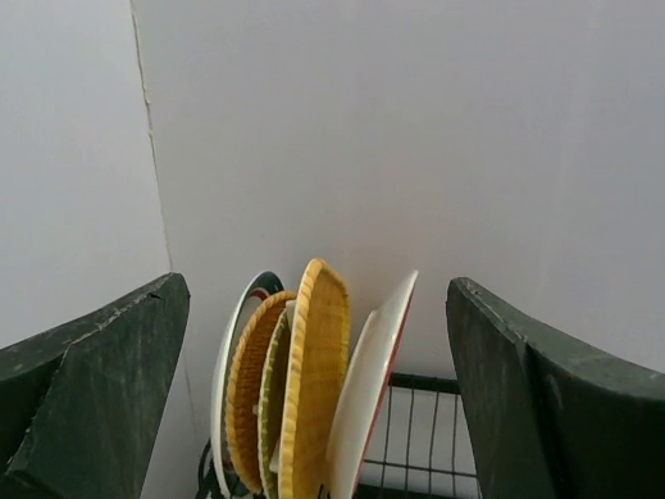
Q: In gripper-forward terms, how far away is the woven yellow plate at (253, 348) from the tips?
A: Around 104 mm.
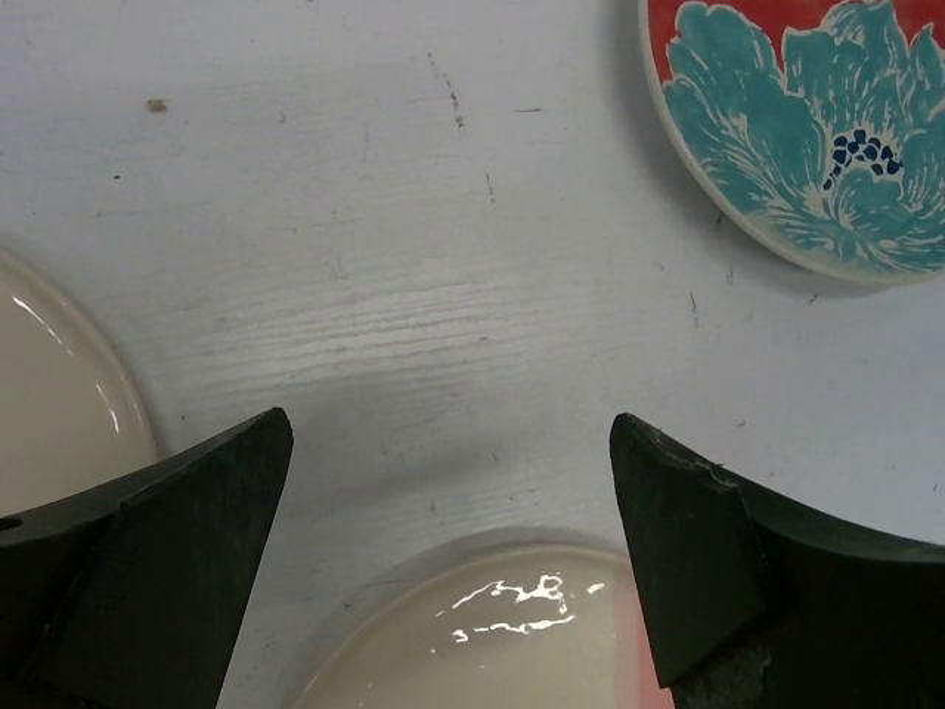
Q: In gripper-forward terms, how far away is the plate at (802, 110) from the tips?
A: Around 173 mm.
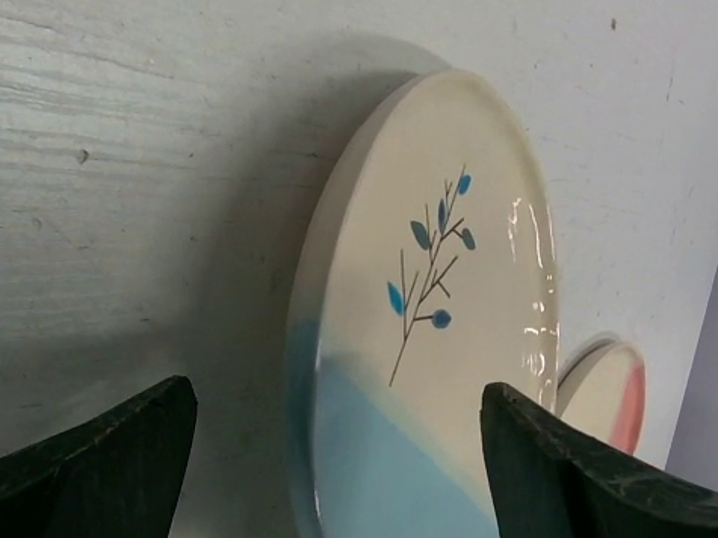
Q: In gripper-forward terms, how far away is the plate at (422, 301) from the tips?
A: Around 72 mm.
